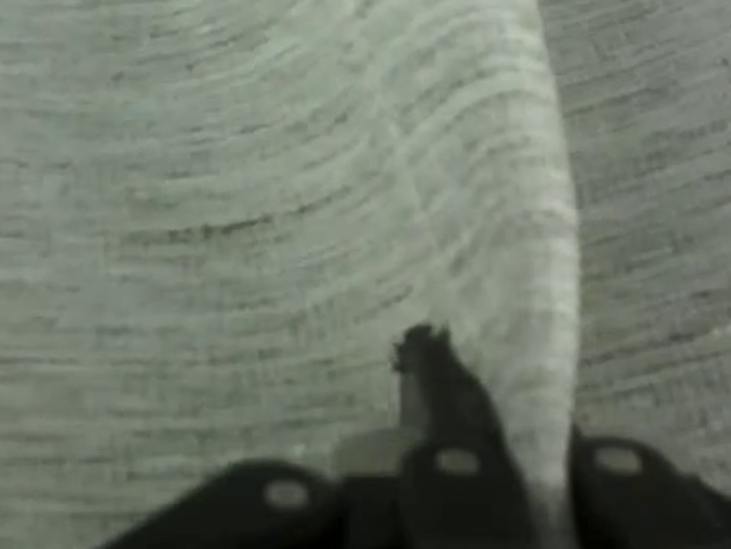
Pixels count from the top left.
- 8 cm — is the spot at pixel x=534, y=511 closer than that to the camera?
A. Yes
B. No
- B.
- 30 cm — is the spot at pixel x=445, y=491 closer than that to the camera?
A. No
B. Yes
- B.
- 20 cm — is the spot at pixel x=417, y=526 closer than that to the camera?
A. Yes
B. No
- A.
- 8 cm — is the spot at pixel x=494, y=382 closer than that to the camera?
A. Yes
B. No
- B.
